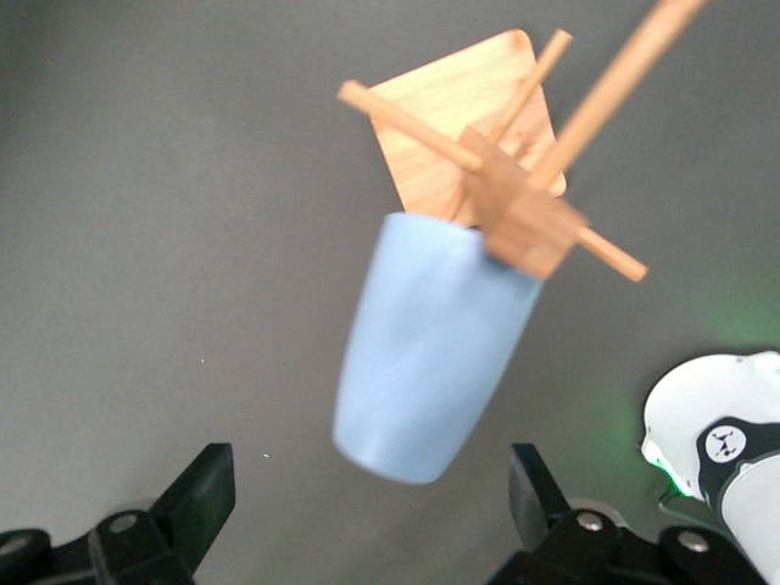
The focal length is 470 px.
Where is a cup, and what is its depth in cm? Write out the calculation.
Position in the image: (443, 313)
Endpoints: (392, 480), (470, 229)
Apparent span = √((470 - 392)² + (480 - 229)²) = 263 px
Physical span ≈ 11.3 cm
Depth = focal length × physical span / apparent span = 470 × 11.3 / 263 = 20.2 cm
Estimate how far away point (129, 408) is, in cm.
63.7
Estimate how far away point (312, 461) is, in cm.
64.3
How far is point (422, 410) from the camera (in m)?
0.198
